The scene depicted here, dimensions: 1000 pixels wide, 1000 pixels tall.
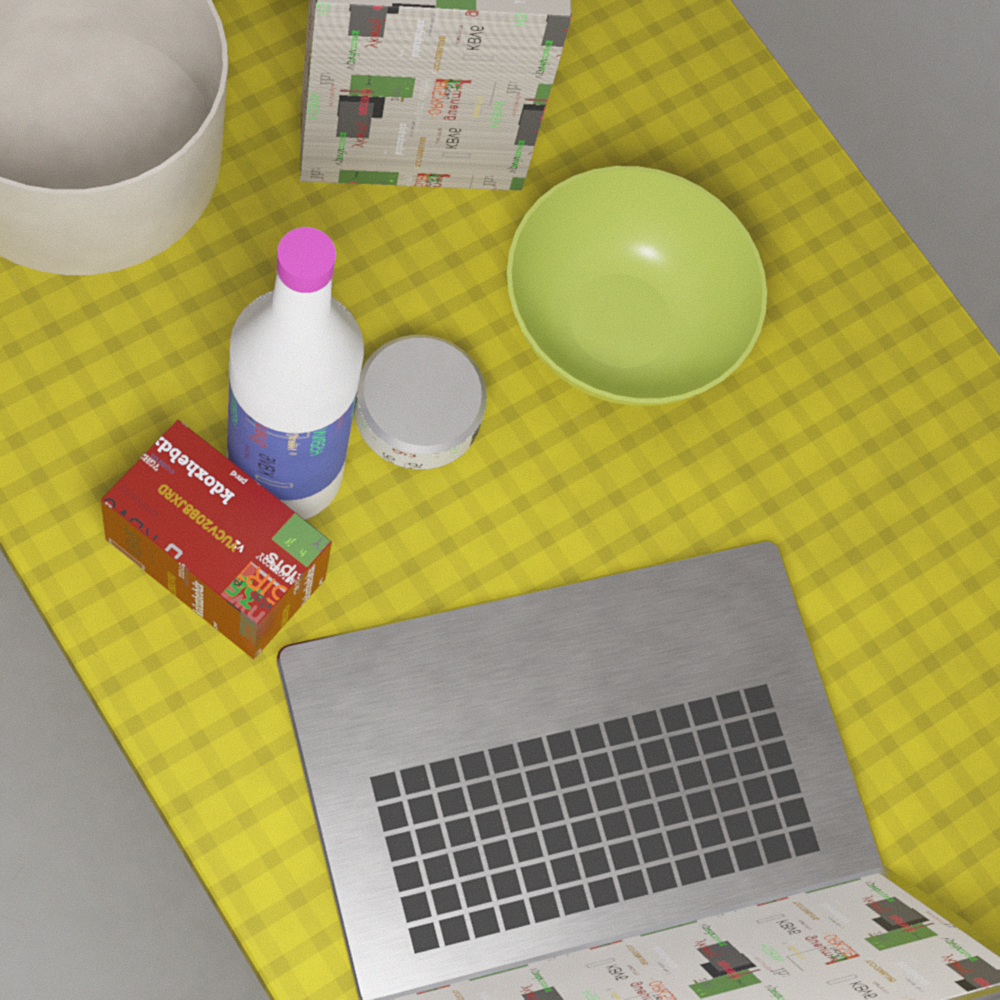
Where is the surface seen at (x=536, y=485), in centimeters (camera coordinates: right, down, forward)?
(2.4, -1.0, 138.3)

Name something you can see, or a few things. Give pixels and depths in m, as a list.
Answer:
- bowl (636, 285): 1.442 m
- can (420, 402): 1.355 m

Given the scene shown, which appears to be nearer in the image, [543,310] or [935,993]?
[935,993]

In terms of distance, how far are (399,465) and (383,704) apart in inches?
6.47

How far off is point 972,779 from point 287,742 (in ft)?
1.449

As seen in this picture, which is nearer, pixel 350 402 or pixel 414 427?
pixel 350 402

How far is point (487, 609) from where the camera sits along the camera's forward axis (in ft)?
4.380

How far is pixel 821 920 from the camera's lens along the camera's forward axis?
4.064 ft

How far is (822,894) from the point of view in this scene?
1279mm

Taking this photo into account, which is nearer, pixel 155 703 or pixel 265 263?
pixel 155 703

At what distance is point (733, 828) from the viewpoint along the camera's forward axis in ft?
4.278

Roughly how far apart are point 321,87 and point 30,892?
100.5cm

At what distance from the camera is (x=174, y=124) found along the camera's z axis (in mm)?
1439

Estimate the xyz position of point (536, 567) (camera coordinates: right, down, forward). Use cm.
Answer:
(2.4, 4.4, 136.3)

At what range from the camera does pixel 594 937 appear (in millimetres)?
1269

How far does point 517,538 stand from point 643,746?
6.34 inches

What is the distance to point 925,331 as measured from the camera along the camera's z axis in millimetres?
1465

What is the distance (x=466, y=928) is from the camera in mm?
1260
